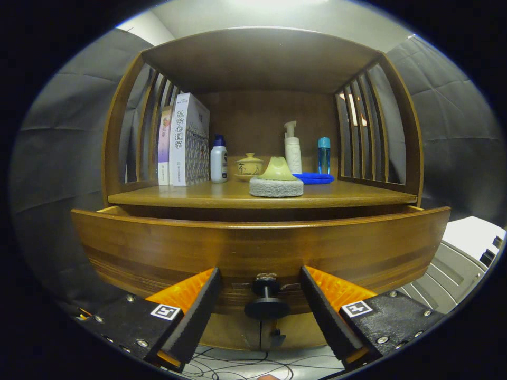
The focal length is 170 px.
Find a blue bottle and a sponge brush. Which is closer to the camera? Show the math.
Blue bottle: pixel (324, 141), depth ≈ 42.7 cm
Sponge brush: pixel (263, 188), depth ≈ 21.8 cm
Compare the depths: 21.8 < 42.7
Closer to the camera: sponge brush
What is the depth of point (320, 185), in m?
0.358
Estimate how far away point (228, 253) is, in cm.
13.8
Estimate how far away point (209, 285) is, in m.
0.107
